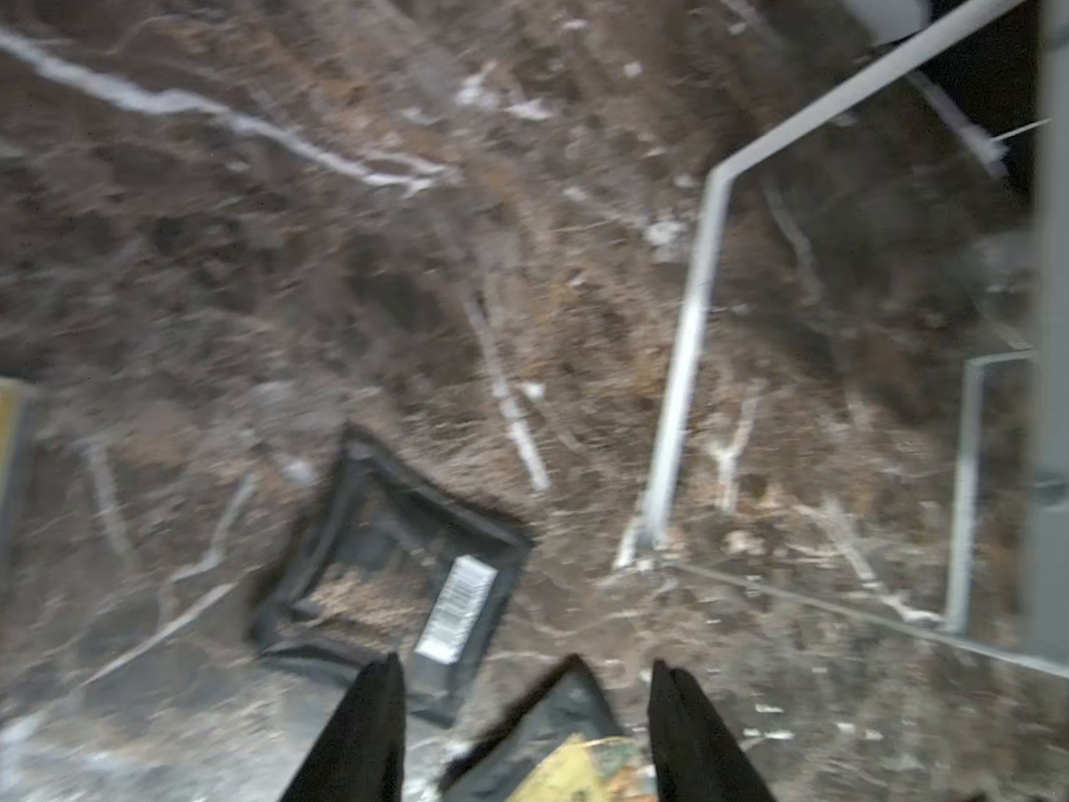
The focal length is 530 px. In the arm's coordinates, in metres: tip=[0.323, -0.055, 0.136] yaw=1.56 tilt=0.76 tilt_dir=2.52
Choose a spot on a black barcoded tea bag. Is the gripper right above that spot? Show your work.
Black barcoded tea bag: pixel (397, 572)
Where the gripper would land: (397, 575)
Error right in the picture ~ 0.000 m
Error up in the picture ~ 0.001 m
Picture right, in the arm's axes = (cos(yaw), sin(yaw)) = (cos(1.56), sin(1.56)) = (0.011, 1.000)
Picture up, in the arm's axes = (-sin(yaw), cos(yaw)) = (-1.000, 0.011)
Move = error right * picture right + error up * picture up = 0.000 * (0.011, 1.000) + 0.001 * (-1.000, 0.011) = (-0.001, 0.000) m
Target = tip + move = (0.323, -0.055) + (-0.001, 0.000) = (0.322, -0.055) m
Distance to move = sqrt((-0.001)**2 + 0.000**2) = 0.001 m
Lined up (within 0.02 m)? 0.001 < 0.02, so yes
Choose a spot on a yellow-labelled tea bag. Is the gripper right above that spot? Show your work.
Yellow-labelled tea bag: pixel (560, 799)
Where the gripper would land: (397, 575)
Error right in the picture ~ 0.071 m
Error up in the picture ~ -0.092 m
Picture right, in the arm's axes = (cos(yaw), sin(yaw)) = (cos(1.56), sin(1.56)) = (0.011, 1.000)
Picture up, in the arm's axes = (-sin(yaw), cos(yaw)) = (-1.000, 0.011)
Move = error right * picture right + error up * picture up = 0.071 * (0.011, 1.000) + (-0.092) * (-1.000, 0.011) = (0.093, 0.070) m
Target = tip + move = (0.323, -0.055) + (0.093, 0.070) = (0.416, 0.015) m
Distance to move = sqrt(0.093**2 + 0.070**2) = 0.116 m
Lined up (within 0.02 m)? 0.116 >= 0.02, so no
